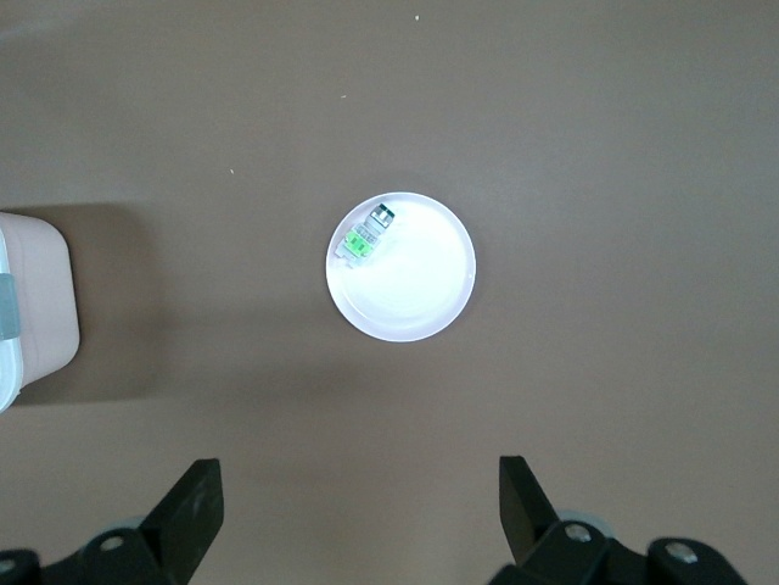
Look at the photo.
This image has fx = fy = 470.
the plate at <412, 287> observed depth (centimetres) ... 60
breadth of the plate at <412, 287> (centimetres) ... 18
